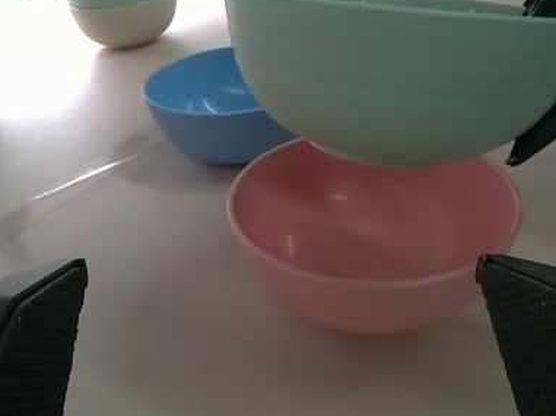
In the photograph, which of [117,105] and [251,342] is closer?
[251,342]

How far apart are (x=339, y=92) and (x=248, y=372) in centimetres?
12.3

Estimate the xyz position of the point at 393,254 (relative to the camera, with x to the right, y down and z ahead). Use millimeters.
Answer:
(58, 24, 300)

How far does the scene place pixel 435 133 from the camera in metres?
0.218

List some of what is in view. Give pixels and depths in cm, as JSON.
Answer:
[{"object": "pink bowl", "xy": [377, 234], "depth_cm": 31.2}]

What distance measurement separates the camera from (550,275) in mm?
89

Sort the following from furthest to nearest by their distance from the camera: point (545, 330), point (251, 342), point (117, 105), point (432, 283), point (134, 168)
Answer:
point (117, 105), point (134, 168), point (251, 342), point (432, 283), point (545, 330)

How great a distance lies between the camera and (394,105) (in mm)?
211

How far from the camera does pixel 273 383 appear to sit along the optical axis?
0.245 meters

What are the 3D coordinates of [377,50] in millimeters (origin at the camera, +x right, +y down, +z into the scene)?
(33, -52, 200)

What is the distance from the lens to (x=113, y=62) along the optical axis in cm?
62.9

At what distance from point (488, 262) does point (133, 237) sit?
0.271m

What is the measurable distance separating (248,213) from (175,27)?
1.641 feet

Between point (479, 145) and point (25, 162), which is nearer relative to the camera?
point (479, 145)

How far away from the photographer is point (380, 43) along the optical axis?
198mm

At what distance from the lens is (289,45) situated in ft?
0.700

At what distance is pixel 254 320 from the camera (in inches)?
10.89

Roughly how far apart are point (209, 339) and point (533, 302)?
0.649 feet
